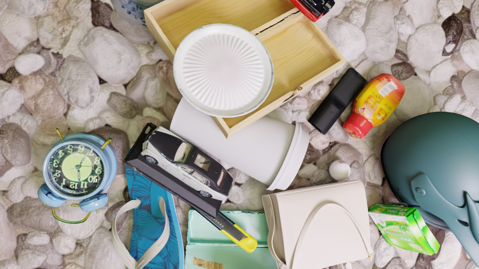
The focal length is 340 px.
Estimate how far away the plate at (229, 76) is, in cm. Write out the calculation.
Edge pixels: (173, 70), (273, 70)
Real span ≈ 15.6 cm
Apparent span = 273 - 173 = 100 px
Depth = focal length × real span / apparent span = 340 × 15.6 / 100 = 53.0 cm
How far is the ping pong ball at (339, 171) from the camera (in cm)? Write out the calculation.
Edge pixels: (328, 170), (350, 170)
Real span ≈ 4.4 cm
Apparent span = 350 - 328 = 22 px
Depth = focal length × real span / apparent span = 340 × 4.4 / 22 = 68.0 cm
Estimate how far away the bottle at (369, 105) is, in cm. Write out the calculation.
Edge pixels: (397, 78), (349, 134)
Real span ≈ 14.4 cm
Apparent span = √((397 - 349)² + (134 - 78)²) = 74 px
Depth = focal length × real span / apparent span = 340 × 14.4 / 74 = 66.2 cm
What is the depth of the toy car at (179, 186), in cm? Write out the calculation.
Edge pixels: (136, 140), (227, 197)
Real span ≈ 18.1 cm
Apparent span = √((227 - 136)² + (197 - 140)²) = 107 px
Depth = focal length × real span / apparent span = 340 × 18.1 / 107 = 57.5 cm
